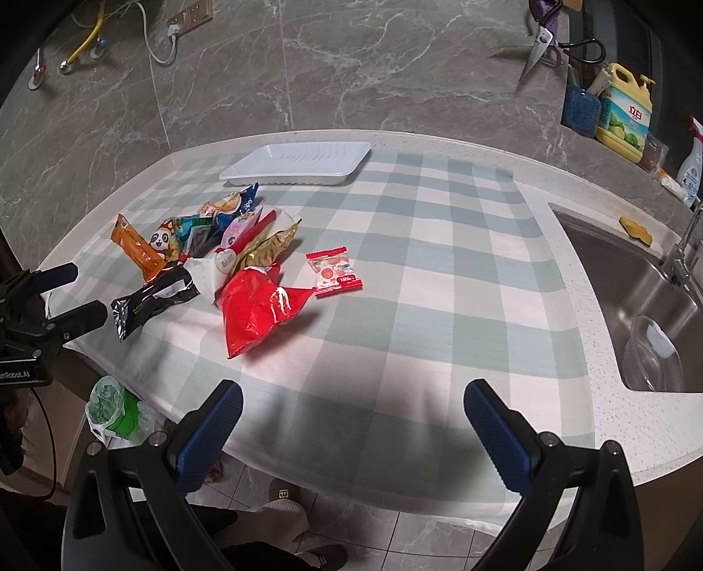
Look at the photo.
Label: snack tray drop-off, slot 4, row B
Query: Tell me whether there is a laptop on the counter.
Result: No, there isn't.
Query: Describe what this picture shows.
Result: A pile of colourful snack packets and a white tray sit on a counter covered with a checkered cloth, next to a metal sink, with robot gripper parts at the edges.
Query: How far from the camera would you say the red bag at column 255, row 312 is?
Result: ~180 mm
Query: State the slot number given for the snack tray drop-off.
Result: The slot number is 4.
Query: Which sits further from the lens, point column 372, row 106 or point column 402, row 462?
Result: point column 372, row 106
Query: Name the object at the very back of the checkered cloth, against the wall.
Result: It is a shallow white tray.
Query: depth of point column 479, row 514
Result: ~121 mm
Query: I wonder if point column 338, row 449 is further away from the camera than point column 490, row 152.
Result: no
